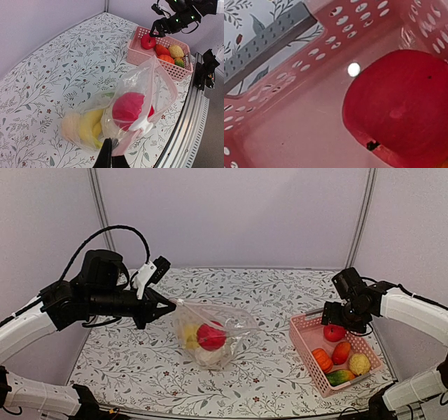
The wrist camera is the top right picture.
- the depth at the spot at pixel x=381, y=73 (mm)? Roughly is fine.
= 142
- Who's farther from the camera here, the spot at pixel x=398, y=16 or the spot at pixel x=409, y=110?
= spot at pixel x=398, y=16
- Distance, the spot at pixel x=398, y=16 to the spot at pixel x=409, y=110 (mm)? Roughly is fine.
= 101
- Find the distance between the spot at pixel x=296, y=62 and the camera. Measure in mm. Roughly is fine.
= 182
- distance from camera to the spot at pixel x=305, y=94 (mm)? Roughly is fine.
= 219
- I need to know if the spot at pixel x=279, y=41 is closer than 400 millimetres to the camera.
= yes
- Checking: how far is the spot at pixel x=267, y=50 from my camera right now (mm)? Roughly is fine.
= 143
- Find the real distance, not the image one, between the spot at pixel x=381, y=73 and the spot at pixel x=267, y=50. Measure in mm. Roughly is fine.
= 66
